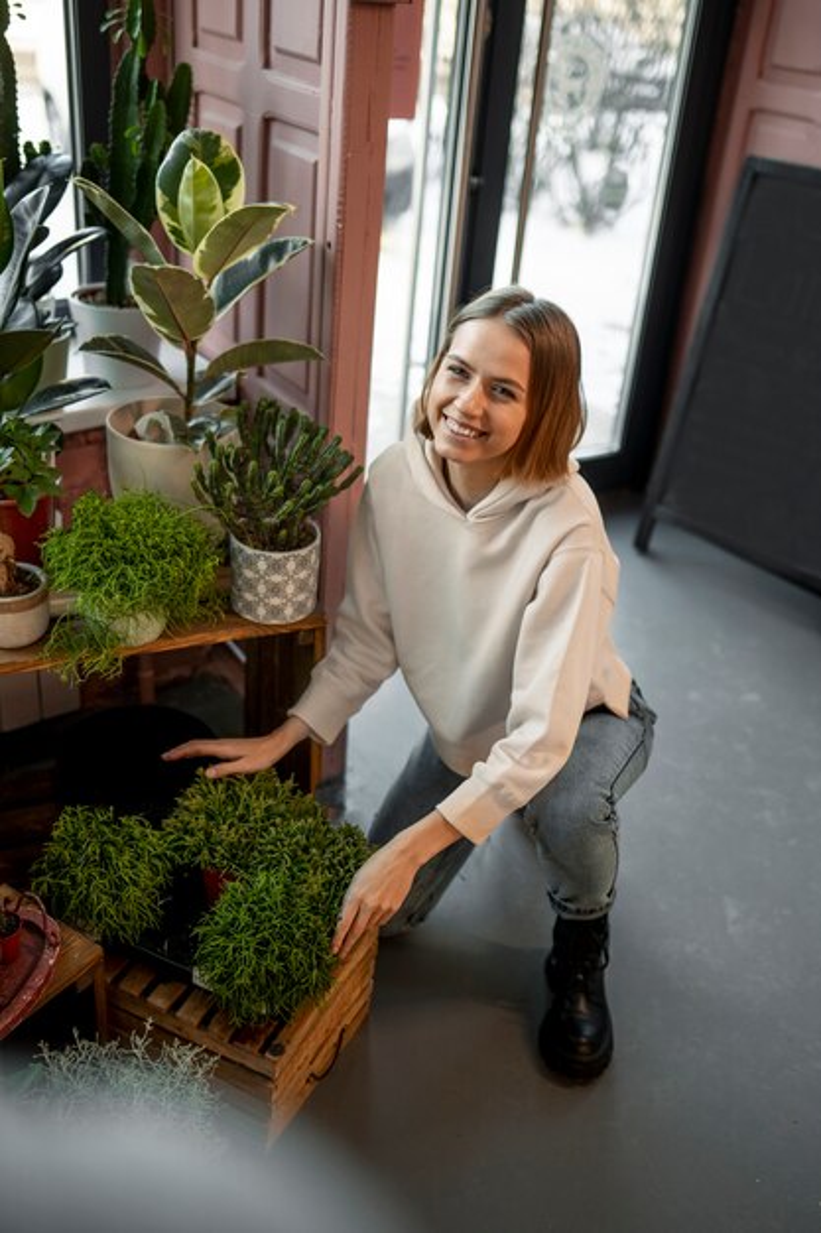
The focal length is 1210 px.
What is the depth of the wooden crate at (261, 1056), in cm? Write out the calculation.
Edge pixels: (105, 1015), (367, 1015)
Real size ≈ 34.9 cm
Apparent size = 367 - 105 = 262 px
Depth = focal length * real size / apparent size = 1210 * 34.9 / 262 = 161.2 cm
